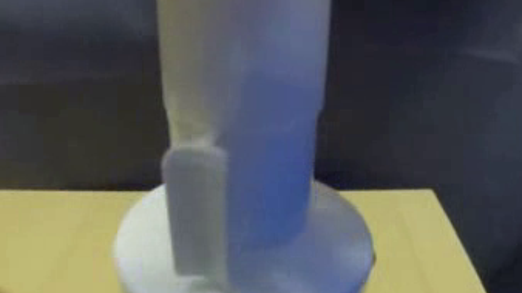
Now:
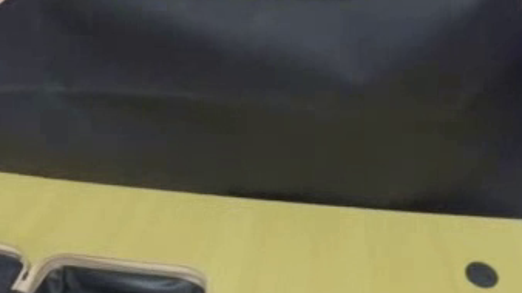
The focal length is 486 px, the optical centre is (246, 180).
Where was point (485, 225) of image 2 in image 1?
[367, 195]
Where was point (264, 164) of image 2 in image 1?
[100, 147]
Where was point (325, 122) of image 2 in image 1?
[145, 90]
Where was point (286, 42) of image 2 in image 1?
[88, 9]
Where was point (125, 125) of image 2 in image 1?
out of view
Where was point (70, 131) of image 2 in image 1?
out of view
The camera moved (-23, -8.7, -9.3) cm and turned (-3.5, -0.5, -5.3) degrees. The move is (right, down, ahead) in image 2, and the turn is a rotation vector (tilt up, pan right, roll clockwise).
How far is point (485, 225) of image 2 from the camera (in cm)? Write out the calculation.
In image 1: (367, 195)
Lens distortion: too large to triangulate
Estimated depth ≈ 73.8 cm
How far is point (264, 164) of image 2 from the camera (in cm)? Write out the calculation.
In image 1: (100, 147)
Lens distortion: too large to triangulate
Estimated depth ≈ 78.2 cm
